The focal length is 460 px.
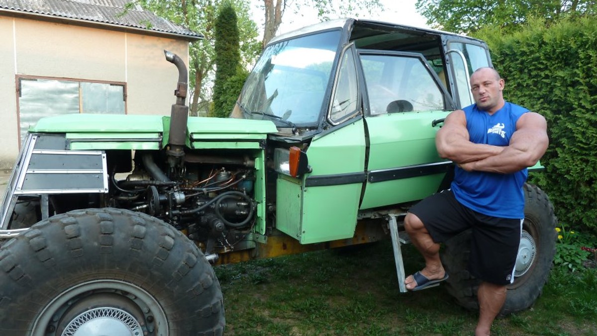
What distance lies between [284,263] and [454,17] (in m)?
17.1

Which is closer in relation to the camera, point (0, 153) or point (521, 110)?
point (521, 110)

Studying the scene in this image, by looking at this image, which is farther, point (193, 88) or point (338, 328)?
point (193, 88)

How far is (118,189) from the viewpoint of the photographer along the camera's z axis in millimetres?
3021

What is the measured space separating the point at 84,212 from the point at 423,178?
2.52 meters

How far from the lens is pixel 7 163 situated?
1141 cm

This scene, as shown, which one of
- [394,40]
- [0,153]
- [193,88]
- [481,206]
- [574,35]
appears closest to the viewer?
[481,206]

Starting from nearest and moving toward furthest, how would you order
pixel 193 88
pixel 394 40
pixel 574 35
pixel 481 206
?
pixel 481 206
pixel 394 40
pixel 574 35
pixel 193 88

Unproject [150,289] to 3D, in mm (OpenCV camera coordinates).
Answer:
(-777, 636, 2398)

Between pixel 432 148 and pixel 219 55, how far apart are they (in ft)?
36.7

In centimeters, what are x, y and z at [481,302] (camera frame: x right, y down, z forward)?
(135, 100, 337)

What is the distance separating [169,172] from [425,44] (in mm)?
2594

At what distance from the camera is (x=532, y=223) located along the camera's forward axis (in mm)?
4082

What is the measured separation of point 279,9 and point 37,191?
1208 centimetres

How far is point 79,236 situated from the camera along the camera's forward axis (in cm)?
227

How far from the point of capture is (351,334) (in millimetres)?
3529

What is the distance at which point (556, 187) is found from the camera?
561cm

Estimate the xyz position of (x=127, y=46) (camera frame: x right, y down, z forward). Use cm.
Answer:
(-468, -332, 1252)

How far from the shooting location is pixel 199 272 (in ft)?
8.21

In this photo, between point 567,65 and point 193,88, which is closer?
point 567,65

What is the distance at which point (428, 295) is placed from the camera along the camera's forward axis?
4.31 meters

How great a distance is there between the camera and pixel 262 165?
124 inches

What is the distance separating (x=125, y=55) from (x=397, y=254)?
11298 millimetres
